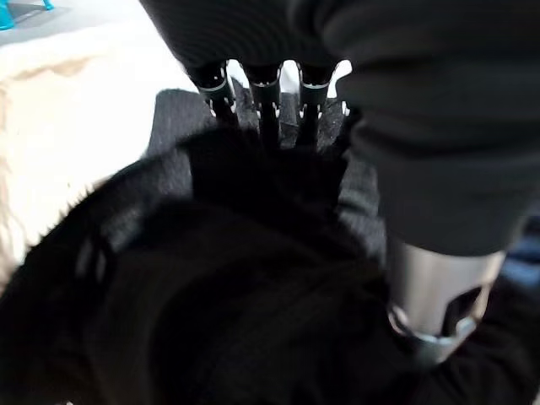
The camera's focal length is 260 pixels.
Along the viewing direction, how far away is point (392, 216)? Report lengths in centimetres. It's roughly 6.8 cm from the lens.
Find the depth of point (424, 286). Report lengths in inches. Its depth is about 2.8 in.
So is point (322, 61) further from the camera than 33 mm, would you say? Yes
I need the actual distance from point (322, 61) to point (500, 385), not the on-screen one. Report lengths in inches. The distance is about 4.7 in.
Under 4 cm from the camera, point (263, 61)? No
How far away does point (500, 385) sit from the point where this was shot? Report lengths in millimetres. Maybe 88 mm.
